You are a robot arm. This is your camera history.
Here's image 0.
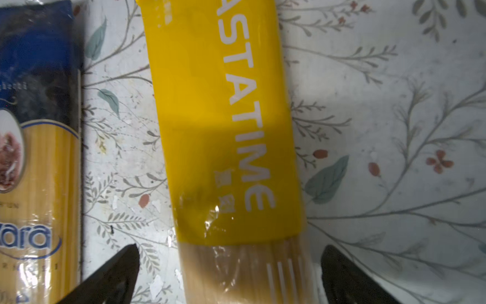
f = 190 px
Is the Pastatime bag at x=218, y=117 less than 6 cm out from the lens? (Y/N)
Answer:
N
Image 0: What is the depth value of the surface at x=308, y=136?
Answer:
about 12.1 cm
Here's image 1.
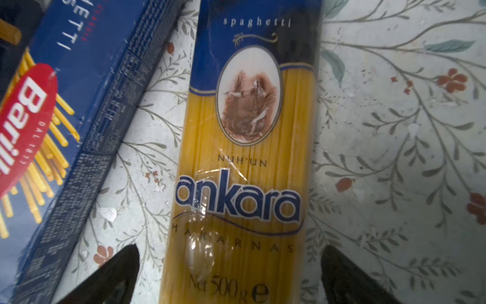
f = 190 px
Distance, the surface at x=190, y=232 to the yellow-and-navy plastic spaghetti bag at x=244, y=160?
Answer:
about 4.8 cm
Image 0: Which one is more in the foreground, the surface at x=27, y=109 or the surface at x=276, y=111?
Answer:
the surface at x=276, y=111
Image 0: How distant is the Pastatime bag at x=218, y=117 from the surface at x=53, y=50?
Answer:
about 13.3 cm
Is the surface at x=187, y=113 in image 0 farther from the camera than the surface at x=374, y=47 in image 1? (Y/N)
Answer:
N
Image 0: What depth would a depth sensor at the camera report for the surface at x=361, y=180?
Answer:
about 11.8 cm
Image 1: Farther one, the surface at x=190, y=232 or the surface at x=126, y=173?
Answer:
the surface at x=126, y=173
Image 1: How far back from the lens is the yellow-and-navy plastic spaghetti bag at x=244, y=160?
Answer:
about 10.5 cm
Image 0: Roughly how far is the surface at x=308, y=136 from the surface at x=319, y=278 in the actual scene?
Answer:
about 8.5 cm
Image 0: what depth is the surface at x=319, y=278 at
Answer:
about 12.2 cm
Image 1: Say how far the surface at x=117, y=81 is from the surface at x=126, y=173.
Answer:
about 6.2 cm
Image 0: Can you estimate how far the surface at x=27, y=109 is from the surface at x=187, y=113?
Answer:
about 12.3 cm
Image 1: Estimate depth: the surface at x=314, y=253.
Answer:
about 12.4 cm
